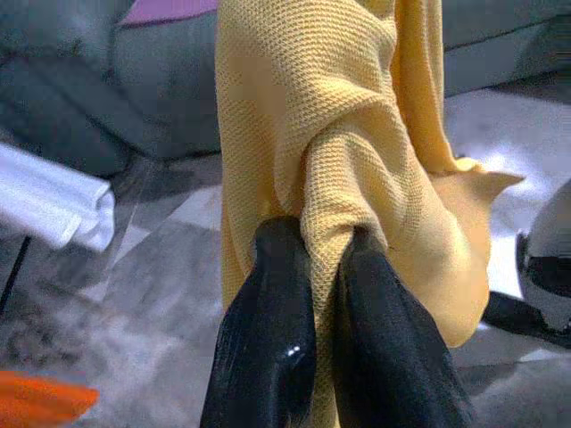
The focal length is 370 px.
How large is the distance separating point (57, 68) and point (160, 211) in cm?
42.6

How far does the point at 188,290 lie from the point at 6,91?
25.19 inches

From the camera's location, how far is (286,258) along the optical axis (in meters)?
0.071

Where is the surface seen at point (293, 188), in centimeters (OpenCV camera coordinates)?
(0.1, -0.6, 8.6)

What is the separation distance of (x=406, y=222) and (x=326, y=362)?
0.182 ft

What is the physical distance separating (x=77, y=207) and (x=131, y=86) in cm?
30.3

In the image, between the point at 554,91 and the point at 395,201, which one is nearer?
the point at 395,201

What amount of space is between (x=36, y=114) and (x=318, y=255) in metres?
1.079

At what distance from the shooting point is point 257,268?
0.070 metres

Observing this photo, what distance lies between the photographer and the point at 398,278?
0.227ft

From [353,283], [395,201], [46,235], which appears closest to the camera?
[353,283]

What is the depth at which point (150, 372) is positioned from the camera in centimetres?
82.6

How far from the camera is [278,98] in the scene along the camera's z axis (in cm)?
8.1

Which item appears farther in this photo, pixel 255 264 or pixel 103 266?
pixel 103 266

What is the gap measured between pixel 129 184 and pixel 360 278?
3.901ft

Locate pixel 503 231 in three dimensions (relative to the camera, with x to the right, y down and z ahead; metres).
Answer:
(0.450, 0.034, 0.749)

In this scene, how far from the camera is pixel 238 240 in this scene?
10.9 centimetres

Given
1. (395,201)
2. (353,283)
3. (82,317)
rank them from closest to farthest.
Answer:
(353,283) < (395,201) < (82,317)

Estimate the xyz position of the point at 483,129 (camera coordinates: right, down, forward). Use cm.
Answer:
(47.8, -20.9, 87.9)

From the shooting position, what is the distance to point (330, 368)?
0.072m

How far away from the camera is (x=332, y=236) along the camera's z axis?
7.6 cm

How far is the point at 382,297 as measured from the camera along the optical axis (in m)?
0.064
